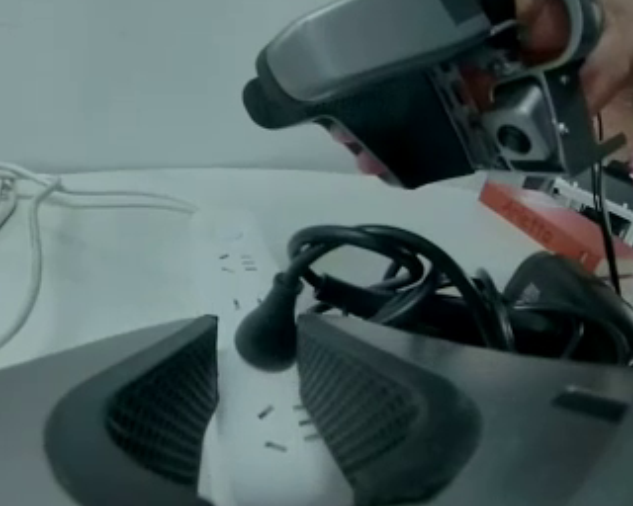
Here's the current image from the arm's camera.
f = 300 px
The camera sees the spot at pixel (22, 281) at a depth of 14.4 cm.
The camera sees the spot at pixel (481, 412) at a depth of 5.6 cm.
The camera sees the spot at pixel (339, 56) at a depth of 7.4 cm.
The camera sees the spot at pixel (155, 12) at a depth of 23.4 cm.
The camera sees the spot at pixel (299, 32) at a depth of 7.1 cm.
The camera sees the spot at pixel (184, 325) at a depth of 9.5 cm.
